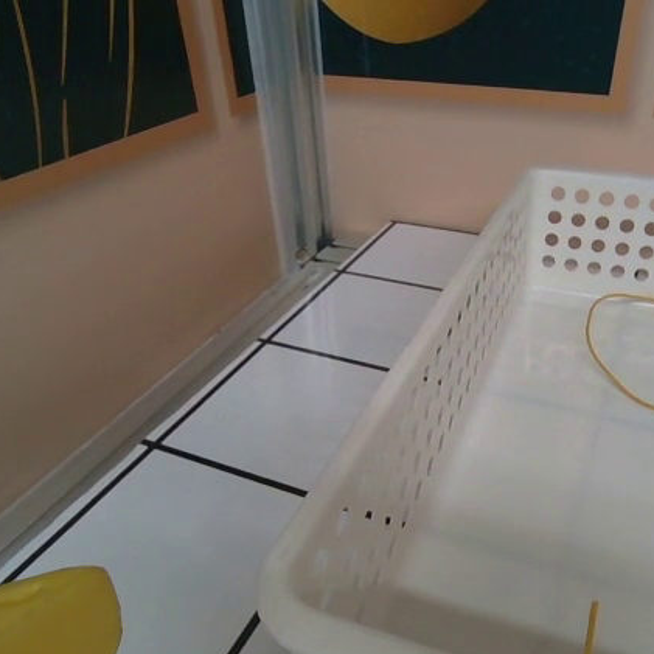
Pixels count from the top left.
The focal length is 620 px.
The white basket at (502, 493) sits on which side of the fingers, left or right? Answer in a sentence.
The side of the gripper that the white basket at (502, 493) is on is the right.
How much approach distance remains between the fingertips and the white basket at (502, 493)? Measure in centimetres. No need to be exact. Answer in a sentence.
The white basket at (502, 493) lies ahead of the gripper tips, along the gripper axis, by 15 centimetres.
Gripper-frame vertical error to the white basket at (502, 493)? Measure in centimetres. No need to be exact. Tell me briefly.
You'd move 9 centimetres down.
